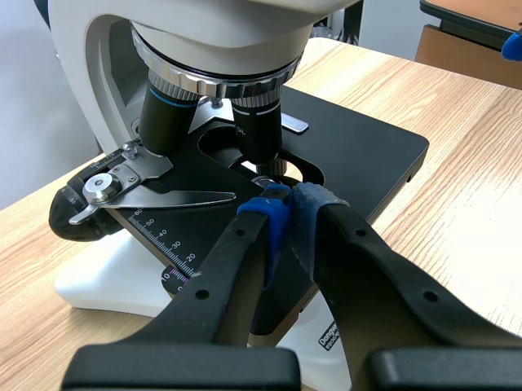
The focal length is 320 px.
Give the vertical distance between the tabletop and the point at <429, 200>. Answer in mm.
Its height is 0 mm.
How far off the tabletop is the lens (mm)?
The camera is at 296 mm.
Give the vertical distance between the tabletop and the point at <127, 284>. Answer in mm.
It's 51 mm up.
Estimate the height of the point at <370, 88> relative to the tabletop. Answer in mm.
Its height is 0 mm.
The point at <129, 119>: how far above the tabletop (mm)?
It's 189 mm up.
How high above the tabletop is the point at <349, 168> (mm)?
Its height is 184 mm.
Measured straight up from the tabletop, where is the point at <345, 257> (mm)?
It's 215 mm up.
